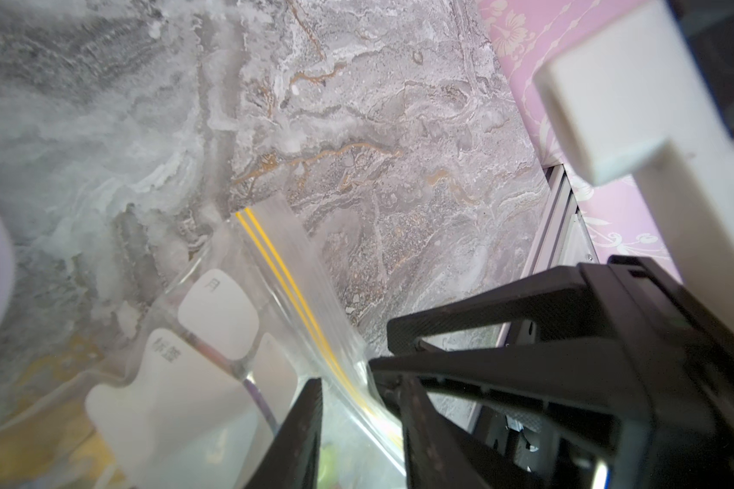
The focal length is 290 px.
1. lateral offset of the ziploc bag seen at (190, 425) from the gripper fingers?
left: 1.9 inches
